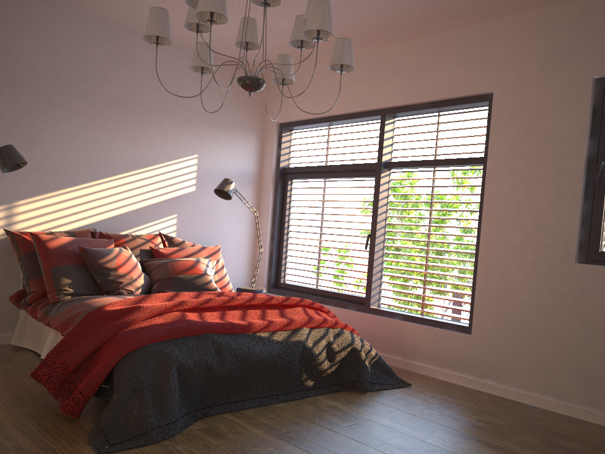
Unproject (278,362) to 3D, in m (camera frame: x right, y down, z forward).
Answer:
(-0.16, 0.89, 3.56)

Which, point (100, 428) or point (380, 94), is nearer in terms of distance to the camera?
point (100, 428)

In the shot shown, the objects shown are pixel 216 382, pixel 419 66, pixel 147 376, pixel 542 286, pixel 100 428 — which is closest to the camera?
pixel 100 428

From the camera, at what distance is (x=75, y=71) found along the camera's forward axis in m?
4.95

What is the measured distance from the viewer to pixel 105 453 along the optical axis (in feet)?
8.43

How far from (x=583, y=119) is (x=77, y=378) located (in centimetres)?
370

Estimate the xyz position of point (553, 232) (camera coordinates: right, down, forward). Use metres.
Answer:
(1.81, 0.04, 3.94)

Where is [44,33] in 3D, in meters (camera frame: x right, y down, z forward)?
(-2.19, -1.64, 4.77)

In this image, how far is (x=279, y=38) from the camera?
17.1 ft

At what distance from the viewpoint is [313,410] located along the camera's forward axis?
3448mm

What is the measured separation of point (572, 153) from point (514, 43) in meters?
1.01

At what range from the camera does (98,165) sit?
5.11 metres

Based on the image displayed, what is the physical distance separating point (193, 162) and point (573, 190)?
3.63 meters

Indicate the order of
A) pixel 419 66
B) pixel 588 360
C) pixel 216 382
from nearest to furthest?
pixel 216 382 < pixel 588 360 < pixel 419 66

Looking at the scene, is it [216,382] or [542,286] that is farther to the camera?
[542,286]

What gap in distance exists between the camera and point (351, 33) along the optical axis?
495 cm

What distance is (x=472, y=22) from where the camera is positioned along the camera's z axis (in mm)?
4492

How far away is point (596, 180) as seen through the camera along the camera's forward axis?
376cm

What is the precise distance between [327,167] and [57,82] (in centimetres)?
265

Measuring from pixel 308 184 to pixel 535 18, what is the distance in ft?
9.10

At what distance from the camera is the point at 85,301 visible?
3.99 meters

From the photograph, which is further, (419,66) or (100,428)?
(419,66)

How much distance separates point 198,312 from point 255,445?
3.52ft
